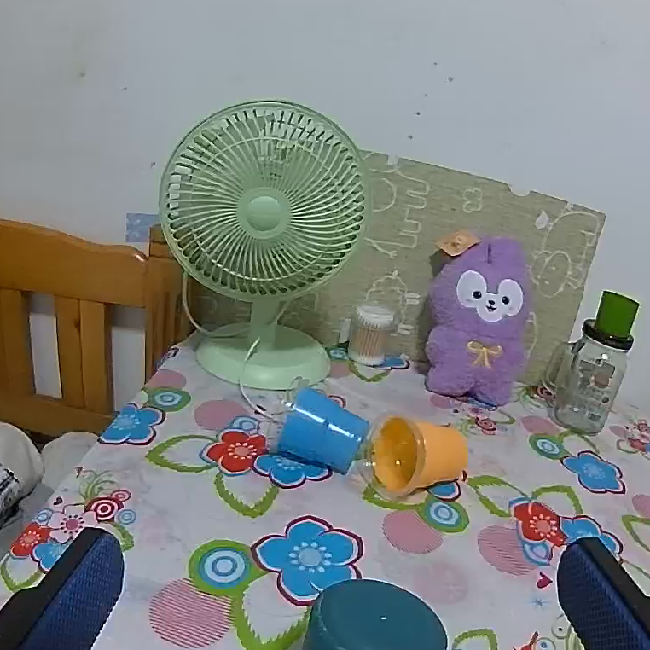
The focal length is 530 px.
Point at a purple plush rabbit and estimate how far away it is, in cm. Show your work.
Position in the image: (481, 293)
Opposite edges: (433, 316), (525, 322)
Apparent size = √((525 - 433)² + (322 - 316)²) = 92 px
Real size ≈ 12.4 cm
Distance = focal length × real size / apparent size = 530 × 12.4 / 92 = 71.4 cm
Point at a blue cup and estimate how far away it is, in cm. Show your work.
Position in the image: (320, 432)
Opposite edges: (287, 416), (359, 448)
Apparent size = √((359 - 287)² + (448 - 416)²) = 79 px
Real size ≈ 7.1 cm
Distance = focal length × real size / apparent size = 530 × 7.1 / 79 = 47.6 cm
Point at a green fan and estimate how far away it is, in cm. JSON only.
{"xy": [263, 188], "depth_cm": 48.0}
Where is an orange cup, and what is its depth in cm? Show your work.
Position in the image: (414, 455)
Opposite edges: (372, 455), (467, 455)
Apparent size = 467 - 372 = 95 px
Real size ≈ 8.9 cm
Distance = focal length × real size / apparent size = 530 × 8.9 / 95 = 49.7 cm
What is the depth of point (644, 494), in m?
0.53
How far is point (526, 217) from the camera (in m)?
0.68
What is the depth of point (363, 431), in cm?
47.7
